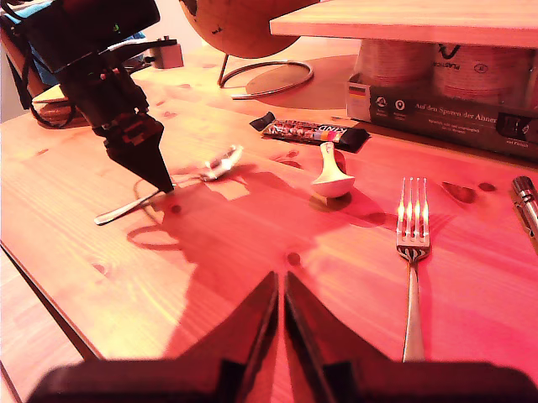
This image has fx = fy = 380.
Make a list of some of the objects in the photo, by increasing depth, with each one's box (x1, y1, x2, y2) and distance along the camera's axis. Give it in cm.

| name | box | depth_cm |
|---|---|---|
| silver fork | [396, 177, 430, 362] | 32.5 |
| wooden shelf board | [270, 0, 538, 48] | 33.9 |
| white plastic scoop | [311, 142, 355, 198] | 37.2 |
| string spool | [433, 44, 532, 107] | 39.8 |
| cardboard box | [346, 73, 538, 162] | 40.3 |
| string spool | [356, 39, 435, 87] | 48.1 |
| orange globe | [180, 0, 319, 59] | 62.3 |
| round metal stand | [218, 55, 314, 100] | 80.6 |

